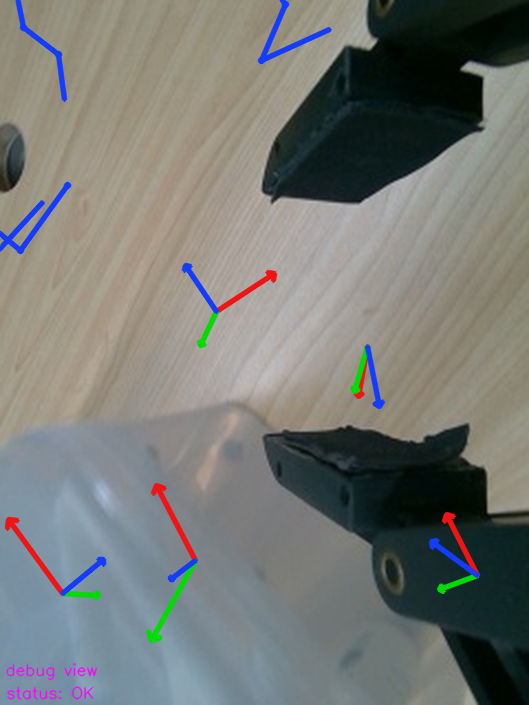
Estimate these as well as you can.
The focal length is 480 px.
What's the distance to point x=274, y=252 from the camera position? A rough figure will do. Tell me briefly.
Around 10 inches.
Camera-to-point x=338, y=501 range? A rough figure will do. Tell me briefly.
Maybe 3 inches.
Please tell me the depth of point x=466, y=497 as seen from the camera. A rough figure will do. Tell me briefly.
About 3 inches.
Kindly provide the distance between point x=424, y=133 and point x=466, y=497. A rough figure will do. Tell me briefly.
~2 inches
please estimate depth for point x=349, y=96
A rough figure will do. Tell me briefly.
3 inches, roughly.
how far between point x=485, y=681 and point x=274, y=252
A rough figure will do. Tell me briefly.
Estimated: 8 inches.
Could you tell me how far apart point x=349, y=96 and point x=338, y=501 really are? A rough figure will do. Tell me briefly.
roughly 2 inches
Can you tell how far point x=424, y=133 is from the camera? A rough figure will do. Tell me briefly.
3 inches from the camera.
